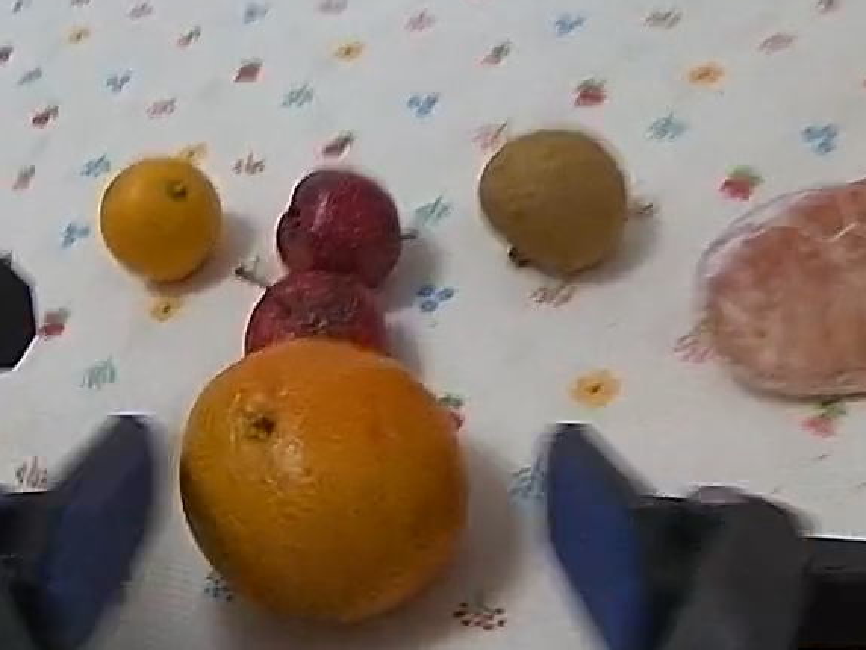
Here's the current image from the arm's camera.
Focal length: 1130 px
**Question:** If this image were a map with north pointing down, which of the orange at <317, 459> or the small brown-green round fruit at <553, 193> would lie further north?
**Answer:** The orange

**Question:** From which side of the photo should a sideways-moving cover start so that the small brown-green round fruit at <553, 193> stays visible longer than the orange at <317, 459>, left or right?
**Answer:** Left

**Question:** If someone pokes the left side of the small brown-green round fruit at <553, 193> from the camera's perspective, does it slide closer or farther with respect to the orange at <317, 459>?
**Answer:** Farther

